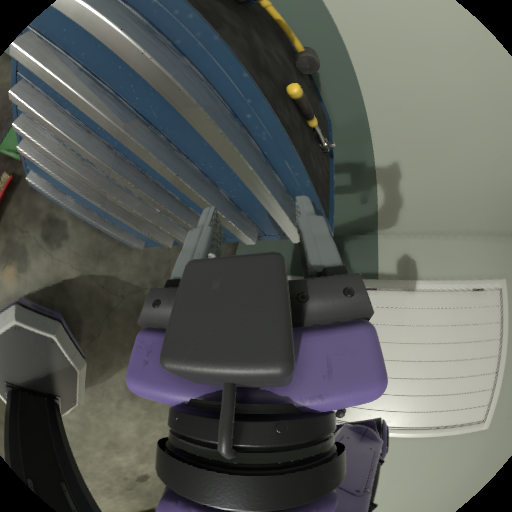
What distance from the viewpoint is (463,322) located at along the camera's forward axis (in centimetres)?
58.5

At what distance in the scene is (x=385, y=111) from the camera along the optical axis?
407mm

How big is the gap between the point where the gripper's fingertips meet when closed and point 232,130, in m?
0.104

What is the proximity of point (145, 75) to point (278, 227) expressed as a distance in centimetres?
33.8

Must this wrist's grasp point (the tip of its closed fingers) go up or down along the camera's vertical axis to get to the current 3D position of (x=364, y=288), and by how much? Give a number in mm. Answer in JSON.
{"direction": "down", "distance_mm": 45}

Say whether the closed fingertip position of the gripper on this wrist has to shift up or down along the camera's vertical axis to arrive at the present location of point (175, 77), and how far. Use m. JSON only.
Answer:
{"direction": "up", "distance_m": 0.121}

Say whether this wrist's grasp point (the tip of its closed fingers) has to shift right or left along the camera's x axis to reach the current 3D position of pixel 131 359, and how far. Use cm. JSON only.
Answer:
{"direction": "left", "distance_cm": 4.9}

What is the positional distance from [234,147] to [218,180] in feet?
0.373

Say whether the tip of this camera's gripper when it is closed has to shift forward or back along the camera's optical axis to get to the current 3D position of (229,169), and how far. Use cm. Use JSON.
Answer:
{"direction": "forward", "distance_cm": 10.5}

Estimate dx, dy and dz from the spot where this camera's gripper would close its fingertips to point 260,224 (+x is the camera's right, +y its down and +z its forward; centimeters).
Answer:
(0.8, -3.1, 23.9)

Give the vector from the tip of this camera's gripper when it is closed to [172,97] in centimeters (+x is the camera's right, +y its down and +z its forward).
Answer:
(-7.7, -11.2, -2.9)

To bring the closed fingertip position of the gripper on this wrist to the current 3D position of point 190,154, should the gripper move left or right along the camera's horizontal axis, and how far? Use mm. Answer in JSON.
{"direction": "left", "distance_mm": 94}

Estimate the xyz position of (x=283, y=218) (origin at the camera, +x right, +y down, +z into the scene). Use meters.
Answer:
(0.042, -0.057, 0.290)

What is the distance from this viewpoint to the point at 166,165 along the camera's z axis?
0.742 ft

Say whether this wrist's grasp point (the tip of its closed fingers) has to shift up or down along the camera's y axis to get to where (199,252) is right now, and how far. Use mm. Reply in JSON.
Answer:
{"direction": "down", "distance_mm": 31}

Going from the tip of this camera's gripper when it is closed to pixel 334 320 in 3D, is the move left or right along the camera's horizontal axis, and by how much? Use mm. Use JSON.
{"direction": "right", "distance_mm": 26}

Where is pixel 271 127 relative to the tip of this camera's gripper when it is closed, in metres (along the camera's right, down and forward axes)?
(0.016, -0.107, 0.025)

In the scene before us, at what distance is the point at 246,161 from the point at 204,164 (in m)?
0.093

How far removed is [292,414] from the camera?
0.133 ft

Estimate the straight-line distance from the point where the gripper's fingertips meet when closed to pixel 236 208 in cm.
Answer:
21.1
